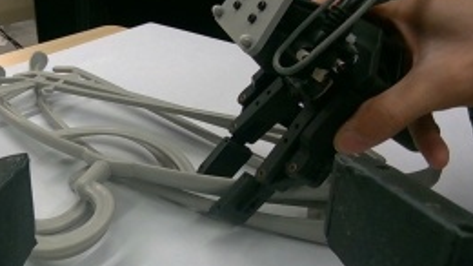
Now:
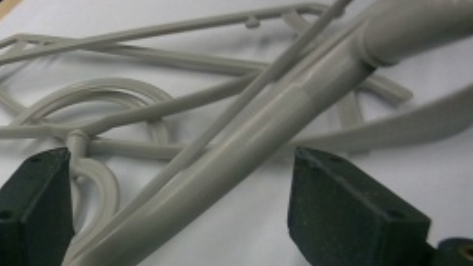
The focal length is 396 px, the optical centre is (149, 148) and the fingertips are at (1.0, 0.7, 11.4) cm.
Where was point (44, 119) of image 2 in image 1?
[79, 138]
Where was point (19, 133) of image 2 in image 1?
[59, 145]
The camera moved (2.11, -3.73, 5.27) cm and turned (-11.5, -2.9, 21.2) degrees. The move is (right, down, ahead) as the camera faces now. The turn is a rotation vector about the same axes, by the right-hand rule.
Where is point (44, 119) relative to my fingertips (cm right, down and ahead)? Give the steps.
In image 1: (79, 138)
Lens distortion: small
Without the rotation = (79, 138) rotated by (11.5, 2.9, -21.2) degrees = (84, 82)
Shift in x = 84 - 44 = 40 px
Pixels from centre = 84 - 149 = -65 px
Depth = (focal length · move right - pixels from centre · move ahead) / shift = (396 · 2.11 - (-65) · 5.27) / 40 = (835.56 - (-342.55)) / 40 = 1178.11 / 40 = 29.5 cm
Right of the camera = (x - centre x) · depth / focal length = (44 - 149) · 29.5 / 396 = -7.8 cm
Down from the camera = (y - centre y) · depth / focal length = (119 - 148) · 29.5 / 396 = -2.2 cm
Offset = (right, down, depth) - fingertips = (-7.8, -2.2, 29.5) - (1.0, 0.7, 11.4) = (-8.8, -2.9, 18.1) cm
Is that point where the fingertips would close? no
